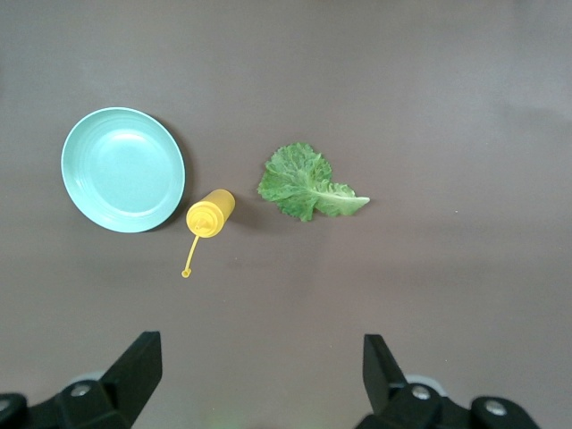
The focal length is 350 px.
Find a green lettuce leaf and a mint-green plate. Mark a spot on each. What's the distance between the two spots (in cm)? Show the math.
Green lettuce leaf: pixel (308, 182), depth ≈ 55.1 cm
Mint-green plate: pixel (123, 170), depth ≈ 56.5 cm
Gap across the image ≈ 30.4 cm
Depth gap = 56.5 − 55.1 = 1.4 cm
Total distance = √(gap across the image² + depth gap²) = √(30.4² + 1.4²) = 30.4 cm
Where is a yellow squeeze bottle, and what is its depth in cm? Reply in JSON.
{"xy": [208, 216], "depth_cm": 43.1}
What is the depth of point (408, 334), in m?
0.627
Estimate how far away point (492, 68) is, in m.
0.530
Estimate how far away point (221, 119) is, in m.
0.552
